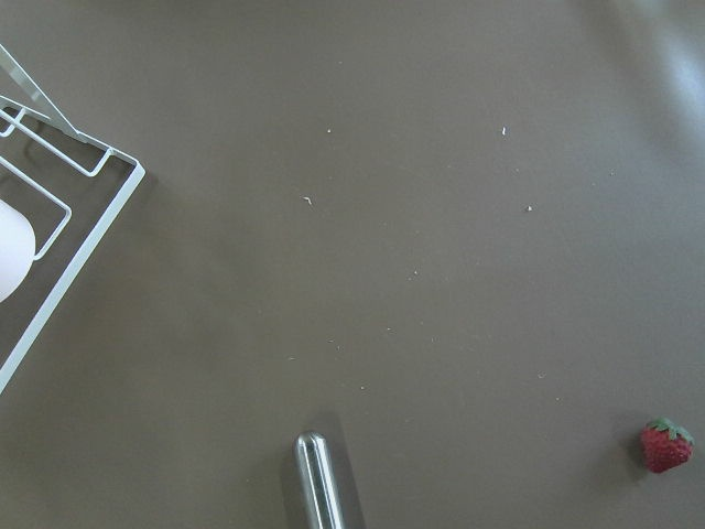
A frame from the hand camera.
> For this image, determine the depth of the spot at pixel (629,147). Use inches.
17.1 in
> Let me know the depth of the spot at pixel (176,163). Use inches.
15.9 in
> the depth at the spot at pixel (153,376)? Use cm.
35.9 cm
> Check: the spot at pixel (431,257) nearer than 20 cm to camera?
No
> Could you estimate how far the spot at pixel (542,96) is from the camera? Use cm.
44.2 cm
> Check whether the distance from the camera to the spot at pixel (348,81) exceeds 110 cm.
No
